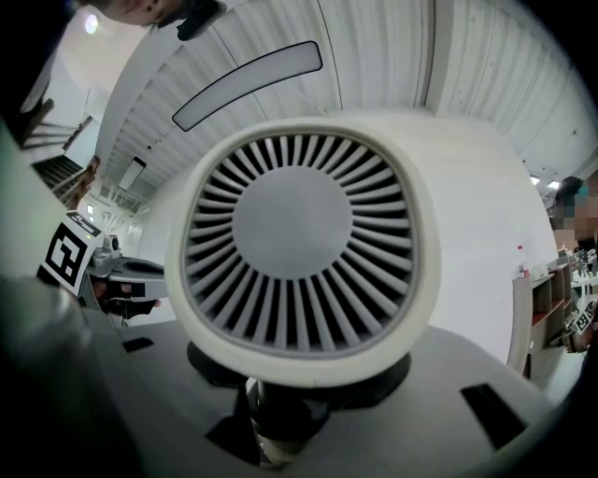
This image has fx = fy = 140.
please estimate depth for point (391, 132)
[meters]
around 0.725 m
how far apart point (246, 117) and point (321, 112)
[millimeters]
around 726 mm
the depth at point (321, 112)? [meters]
around 0.998 m
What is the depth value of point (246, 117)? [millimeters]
around 1081 mm
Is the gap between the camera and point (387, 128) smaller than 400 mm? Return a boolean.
false
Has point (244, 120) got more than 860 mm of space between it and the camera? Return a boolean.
true
